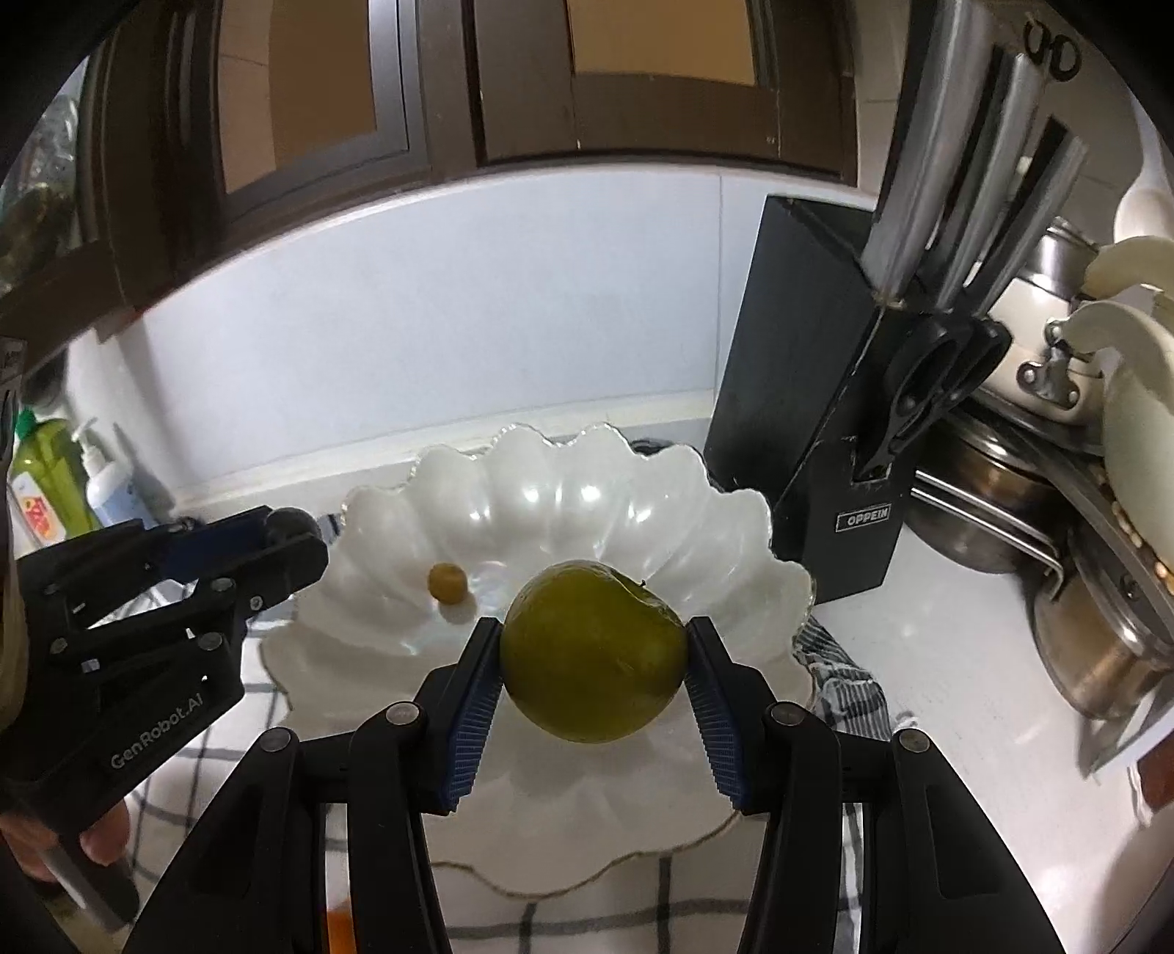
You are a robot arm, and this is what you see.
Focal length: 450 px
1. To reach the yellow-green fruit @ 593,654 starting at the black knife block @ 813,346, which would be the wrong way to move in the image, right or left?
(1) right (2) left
(1)
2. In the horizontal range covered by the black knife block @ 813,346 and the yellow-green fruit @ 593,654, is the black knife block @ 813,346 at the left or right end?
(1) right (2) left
(1)
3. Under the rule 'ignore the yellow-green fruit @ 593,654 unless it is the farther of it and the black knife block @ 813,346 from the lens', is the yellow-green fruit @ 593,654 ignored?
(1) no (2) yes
(2)
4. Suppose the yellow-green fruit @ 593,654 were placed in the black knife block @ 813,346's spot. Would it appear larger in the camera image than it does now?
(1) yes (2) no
(2)
